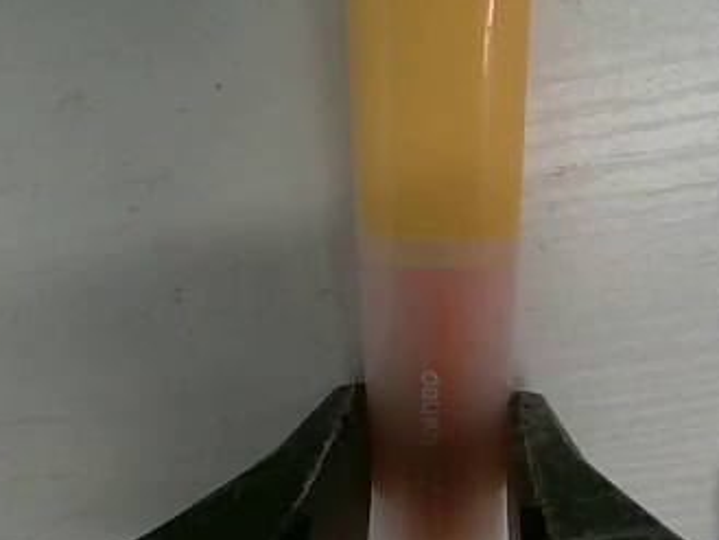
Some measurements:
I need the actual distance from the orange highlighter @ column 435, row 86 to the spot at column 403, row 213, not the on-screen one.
18mm

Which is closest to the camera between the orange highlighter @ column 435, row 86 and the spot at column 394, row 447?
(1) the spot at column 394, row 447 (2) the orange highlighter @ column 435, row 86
(2)

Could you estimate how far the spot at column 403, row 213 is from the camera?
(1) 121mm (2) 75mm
(1)

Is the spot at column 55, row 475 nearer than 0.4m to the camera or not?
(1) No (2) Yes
(2)

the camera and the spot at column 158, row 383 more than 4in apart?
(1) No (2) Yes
(2)

